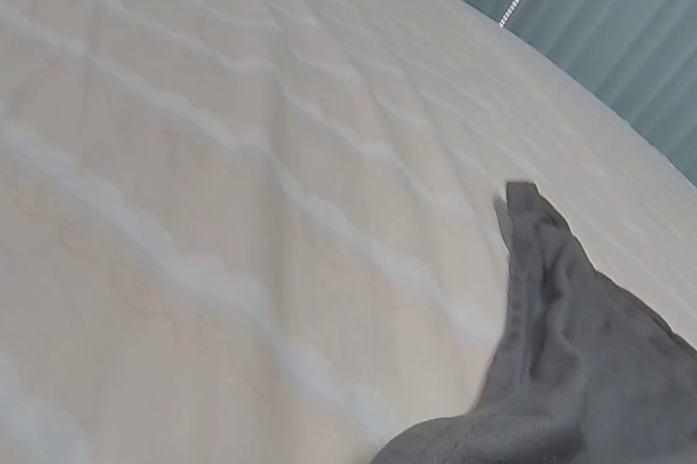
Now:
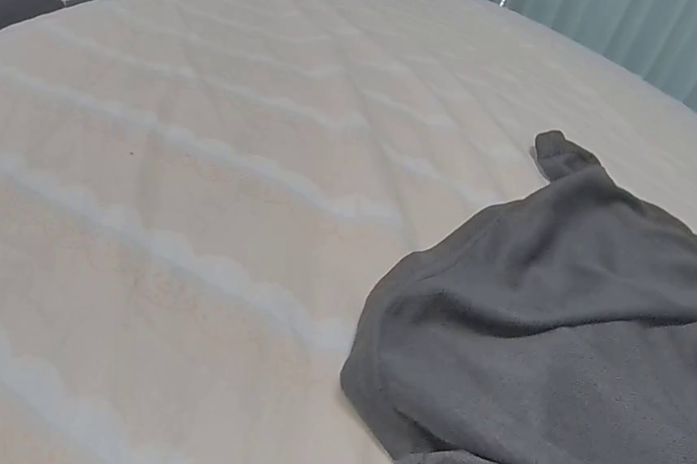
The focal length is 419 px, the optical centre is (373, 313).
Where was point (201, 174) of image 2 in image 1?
[19, 202]
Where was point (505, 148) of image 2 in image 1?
[454, 196]
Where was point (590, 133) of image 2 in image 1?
[563, 185]
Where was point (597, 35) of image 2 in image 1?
[591, 72]
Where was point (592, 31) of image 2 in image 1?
[587, 67]
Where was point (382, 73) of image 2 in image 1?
[326, 77]
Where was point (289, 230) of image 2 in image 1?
[99, 307]
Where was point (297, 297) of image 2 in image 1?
[77, 422]
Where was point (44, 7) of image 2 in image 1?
out of view
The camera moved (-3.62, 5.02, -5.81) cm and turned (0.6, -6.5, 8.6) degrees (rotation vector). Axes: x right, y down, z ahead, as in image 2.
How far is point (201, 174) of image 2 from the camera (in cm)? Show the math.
In image 1: (19, 202)
Lens distortion: too large to triangulate
Estimated depth ~ 20.0 cm
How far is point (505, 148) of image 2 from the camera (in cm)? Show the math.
In image 1: (454, 196)
Lens distortion: too large to triangulate
Estimated depth ~ 31.1 cm
